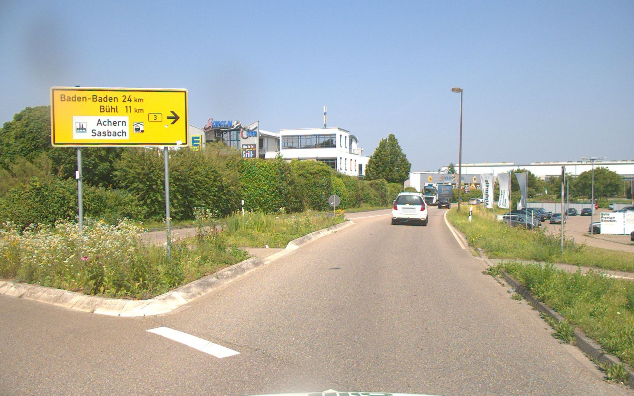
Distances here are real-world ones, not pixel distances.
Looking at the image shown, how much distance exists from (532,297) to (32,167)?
19.5 meters

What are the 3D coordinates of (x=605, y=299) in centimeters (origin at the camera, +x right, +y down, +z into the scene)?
(374, 132, 705)

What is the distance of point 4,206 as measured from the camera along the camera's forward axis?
20.6 metres

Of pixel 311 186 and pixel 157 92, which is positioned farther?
pixel 311 186

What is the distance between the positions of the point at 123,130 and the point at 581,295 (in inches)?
337

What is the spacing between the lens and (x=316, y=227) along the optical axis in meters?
19.5

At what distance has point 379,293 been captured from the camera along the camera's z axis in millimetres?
8345

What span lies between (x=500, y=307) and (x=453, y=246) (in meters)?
8.57

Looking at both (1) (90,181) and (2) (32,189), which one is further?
(1) (90,181)

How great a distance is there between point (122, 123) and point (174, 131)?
1.00 m

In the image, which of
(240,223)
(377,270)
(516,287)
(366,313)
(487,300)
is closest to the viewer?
(366,313)

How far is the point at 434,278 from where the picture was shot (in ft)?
31.6

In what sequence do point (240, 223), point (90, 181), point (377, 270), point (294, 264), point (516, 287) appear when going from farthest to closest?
point (90, 181) → point (240, 223) → point (294, 264) → point (377, 270) → point (516, 287)

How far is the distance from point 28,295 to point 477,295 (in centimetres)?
702

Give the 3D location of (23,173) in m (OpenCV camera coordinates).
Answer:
(-11.71, -0.79, 20.89)

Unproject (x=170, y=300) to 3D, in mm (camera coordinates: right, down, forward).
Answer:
(-2146, 1422, 7532)

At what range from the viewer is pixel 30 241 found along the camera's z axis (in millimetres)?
10444

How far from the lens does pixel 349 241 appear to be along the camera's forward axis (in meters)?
16.5

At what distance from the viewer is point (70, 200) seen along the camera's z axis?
2100 cm

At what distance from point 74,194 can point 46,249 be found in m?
12.3

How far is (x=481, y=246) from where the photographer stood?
14703mm

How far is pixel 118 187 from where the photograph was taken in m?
23.7

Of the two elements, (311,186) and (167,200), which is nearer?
(167,200)
